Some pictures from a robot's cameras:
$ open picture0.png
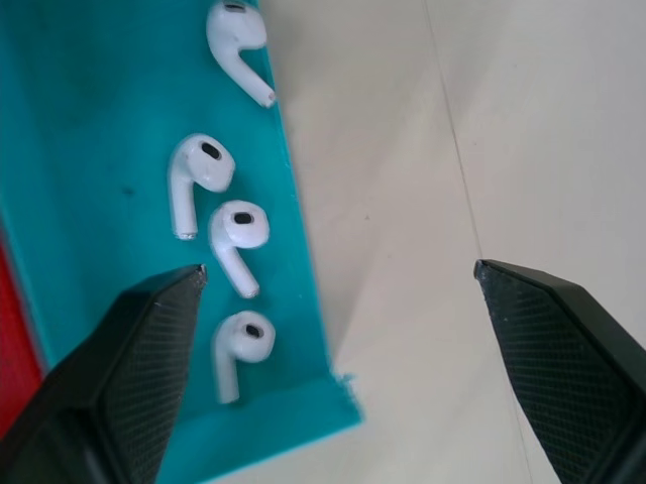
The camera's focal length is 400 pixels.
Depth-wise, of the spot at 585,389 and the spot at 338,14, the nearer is the spot at 585,389.
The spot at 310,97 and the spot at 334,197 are 49 mm apart.
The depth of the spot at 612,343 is 63 mm.
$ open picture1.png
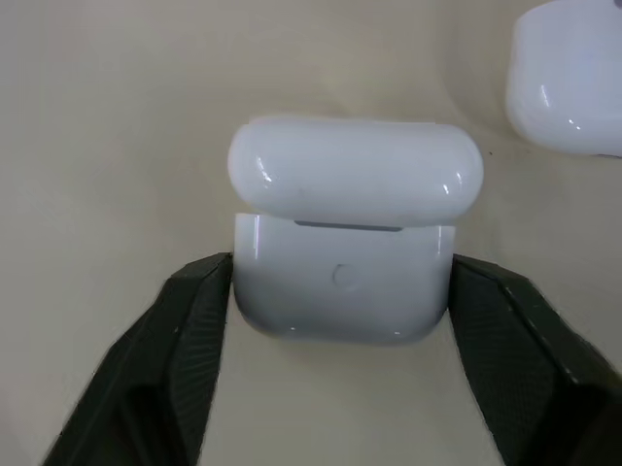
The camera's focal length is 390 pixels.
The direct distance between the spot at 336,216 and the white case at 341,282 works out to 16 mm.
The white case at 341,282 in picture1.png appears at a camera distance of 86 mm.
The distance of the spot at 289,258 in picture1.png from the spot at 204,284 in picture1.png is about 20 mm.
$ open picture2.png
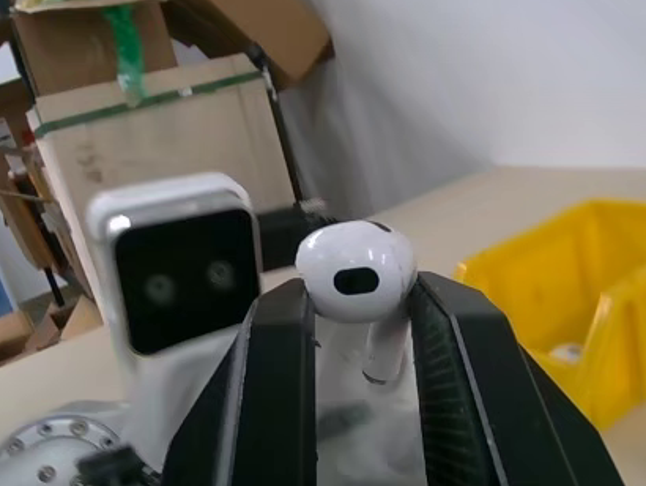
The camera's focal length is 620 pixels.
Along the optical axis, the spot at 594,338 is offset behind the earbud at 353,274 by 203 mm.
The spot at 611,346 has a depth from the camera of 303 mm.
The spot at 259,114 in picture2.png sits 1040 mm from the camera.
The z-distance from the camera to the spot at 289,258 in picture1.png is 86 mm.
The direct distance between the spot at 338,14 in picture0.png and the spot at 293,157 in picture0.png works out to 72 mm.
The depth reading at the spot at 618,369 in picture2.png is 313 mm.
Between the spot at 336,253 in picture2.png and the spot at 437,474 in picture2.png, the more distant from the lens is the spot at 336,253 in picture2.png.
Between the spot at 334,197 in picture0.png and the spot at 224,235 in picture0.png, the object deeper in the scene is the spot at 334,197 in picture0.png.
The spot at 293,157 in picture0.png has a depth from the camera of 188 mm.
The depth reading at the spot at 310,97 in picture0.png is 188 mm.
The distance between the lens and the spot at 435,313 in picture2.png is 82 mm.
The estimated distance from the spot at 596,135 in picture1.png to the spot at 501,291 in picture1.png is 45 mm.
